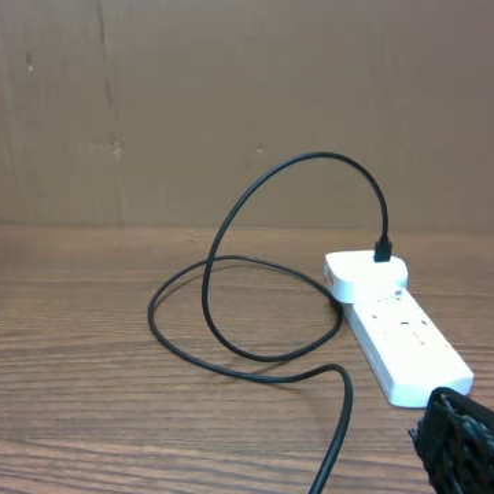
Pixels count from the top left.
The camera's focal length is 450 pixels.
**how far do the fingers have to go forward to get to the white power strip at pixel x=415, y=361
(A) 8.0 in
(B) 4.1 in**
A

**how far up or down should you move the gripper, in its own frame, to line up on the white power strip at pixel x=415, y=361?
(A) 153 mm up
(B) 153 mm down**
B

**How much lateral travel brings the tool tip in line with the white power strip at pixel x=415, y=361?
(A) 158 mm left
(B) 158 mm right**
B

